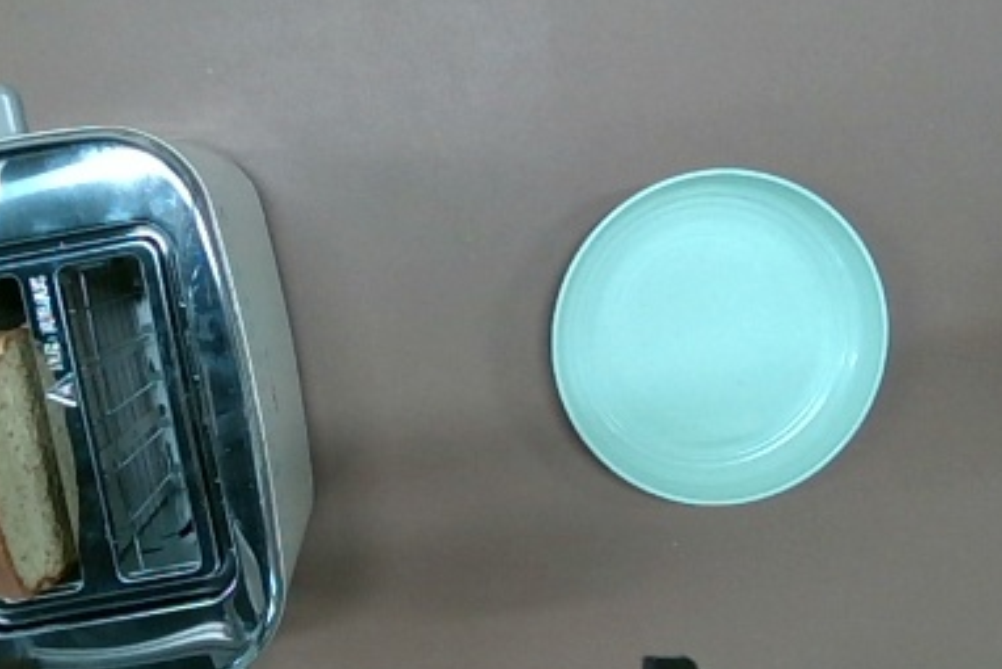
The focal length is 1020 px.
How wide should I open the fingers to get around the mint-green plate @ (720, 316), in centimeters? 19.8 centimeters
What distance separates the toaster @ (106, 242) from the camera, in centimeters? 42.1 centimeters
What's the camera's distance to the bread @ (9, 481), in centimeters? 40.2 centimeters
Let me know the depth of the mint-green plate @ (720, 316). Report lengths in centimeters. 60.9 centimeters
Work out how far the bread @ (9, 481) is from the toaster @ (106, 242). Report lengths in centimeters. 10.3 centimeters
